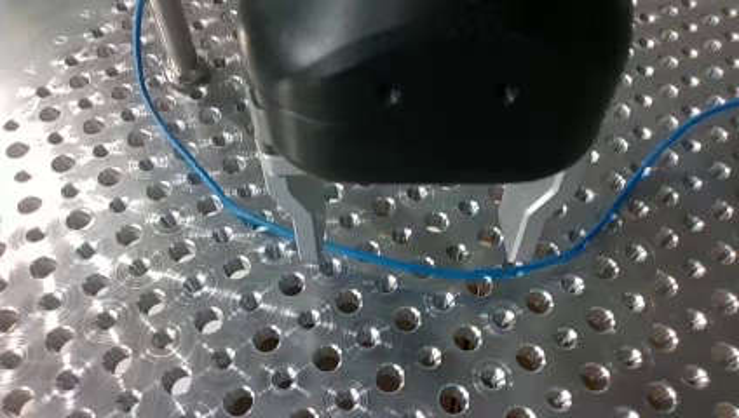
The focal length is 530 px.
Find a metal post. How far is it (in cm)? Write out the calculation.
Pixel: (189, 65)
Opposite edges: (164, 45), (190, 35)
Apparent size = sqrt((190 - 164)^2 + (45 - 35)^2) = 28 px
Real size: about 1.1 cm
Distance from the camera = focal length * real size / apparent size = 530 * 1.1 / 28 = 20.8 cm
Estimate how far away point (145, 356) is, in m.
0.164
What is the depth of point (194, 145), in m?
0.210
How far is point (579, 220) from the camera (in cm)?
19.6
